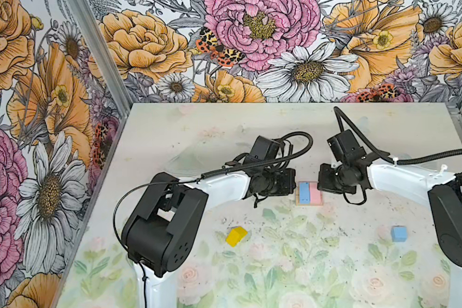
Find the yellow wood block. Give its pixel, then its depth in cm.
(238, 233), 91.9 cm
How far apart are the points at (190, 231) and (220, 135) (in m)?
0.633
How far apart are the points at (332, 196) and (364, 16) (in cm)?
52.3
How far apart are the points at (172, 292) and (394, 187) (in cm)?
43.9
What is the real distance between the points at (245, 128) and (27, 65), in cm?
60.1
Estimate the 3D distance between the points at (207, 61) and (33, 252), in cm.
67.6
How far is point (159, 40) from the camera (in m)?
1.069
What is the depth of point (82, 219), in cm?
99.6
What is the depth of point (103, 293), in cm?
83.8
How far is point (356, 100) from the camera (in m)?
1.279
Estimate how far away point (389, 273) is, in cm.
87.8
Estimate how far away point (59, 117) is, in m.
0.892
